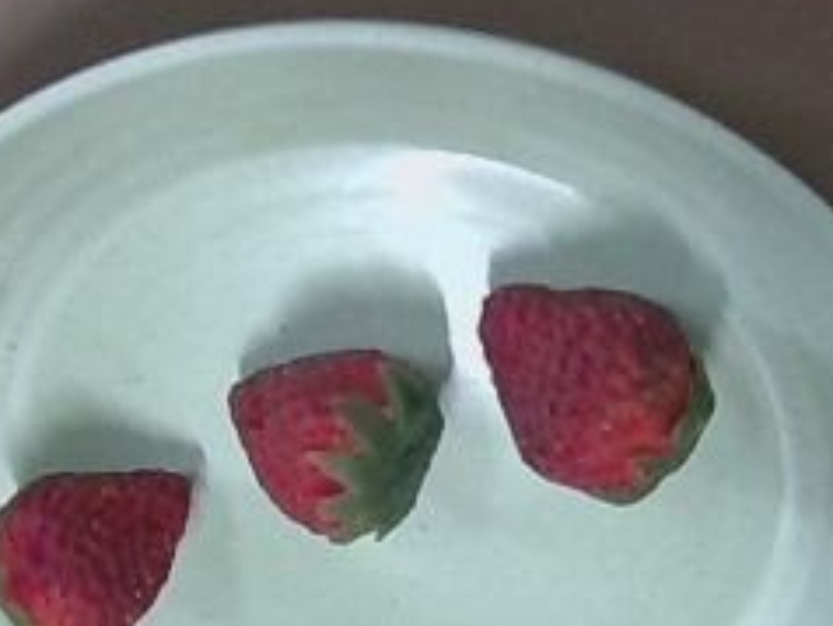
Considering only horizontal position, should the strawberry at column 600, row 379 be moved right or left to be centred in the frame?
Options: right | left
left
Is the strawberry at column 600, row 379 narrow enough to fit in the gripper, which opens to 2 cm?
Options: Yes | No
No
